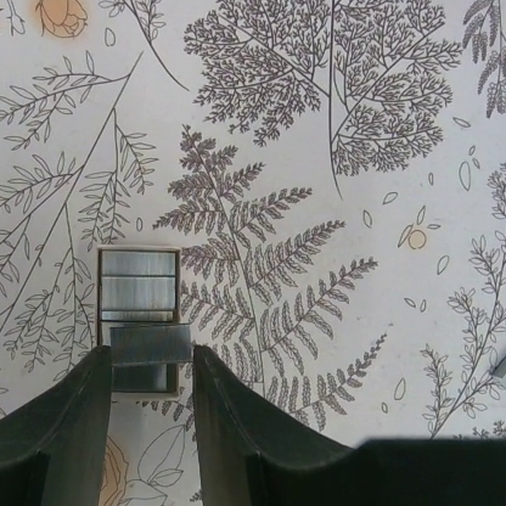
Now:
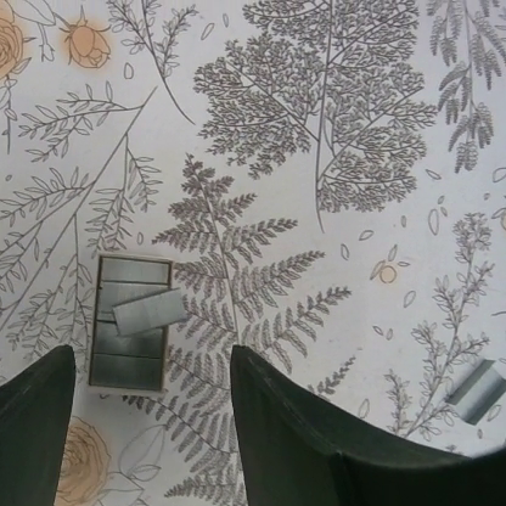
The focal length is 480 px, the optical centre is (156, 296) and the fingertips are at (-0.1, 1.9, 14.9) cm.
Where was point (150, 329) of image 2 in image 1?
[159, 325]
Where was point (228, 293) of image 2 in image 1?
[241, 276]
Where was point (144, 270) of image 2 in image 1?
[147, 261]
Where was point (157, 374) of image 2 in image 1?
[170, 372]
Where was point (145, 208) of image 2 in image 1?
[142, 190]
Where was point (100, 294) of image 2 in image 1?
[101, 291]
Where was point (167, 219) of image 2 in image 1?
[167, 200]
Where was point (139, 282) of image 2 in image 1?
[143, 275]
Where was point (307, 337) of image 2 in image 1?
[332, 317]
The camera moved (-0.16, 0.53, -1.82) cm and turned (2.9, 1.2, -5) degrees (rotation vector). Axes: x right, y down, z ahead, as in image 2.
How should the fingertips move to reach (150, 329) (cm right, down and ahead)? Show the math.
In image 1: (159, 325)
Lens distortion: small
With the camera's turn undone = (159, 325) rotated by (-2.9, -1.2, 5) degrees = (145, 349)
Shift in y = 349 − 329 = 20 px
Pixels from centre = 349 − 296 = 53 px
Depth = (focal length × move down − pixels from centre × move ahead) / shift = (480 × 0.53 − 53 × (-1.82)) / 20 = (254.4 − (-96.46)) / 20 = 350.86 / 20 = 17.5 cm
Right of the camera = (x − centre x) × depth / focal length = (150 − 156) × 17.5 / 480 = -0.2 cm
Down from the camera = (y − centre y) × depth / focal length = (329 − 296) × 17.5 / 480 = 1.2 cm
From the fingertips = (right, down, depth) − fingertips = (-0.2, 1.2, 17.5) − (-0.1, 1.9, 14.9) = (-0.1, -0.7, 2.6) cm
Would the fingertips close on that exact spot? no
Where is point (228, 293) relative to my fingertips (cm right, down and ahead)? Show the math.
In image 1: (241, 276)
Lens distortion: small
With the camera's turn undone = (241, 276) rotated by (-2.9, -1.2, 5) degrees = (231, 307)
Shift in y = 307 − 293 = 14 px
Pixels from centre = 307 − 296 = 11 px
Depth = (focal length × move down − pixels from centre × move ahead) / shift = (480 × 0.53 − 11 × (-1.82)) / 14 = (254.4 − (-20.02)) / 14 = 274.42 / 14 = 19.6 cm
Right of the camera = (x − centre x) × depth / focal length = (228 − 156) × 19.6 / 480 = 2.9 cm
Down from the camera = (y − centre y) × depth / focal length = (293 − 296) × 19.6 / 480 = -0.1 cm
From the fingertips = (right, down, depth) − fingertips = (2.9, -0.1, 19.6) − (-0.1, 1.9, 14.9) = (3.0, -2.0, 4.7) cm
Would the fingertips close on that exact spot? no
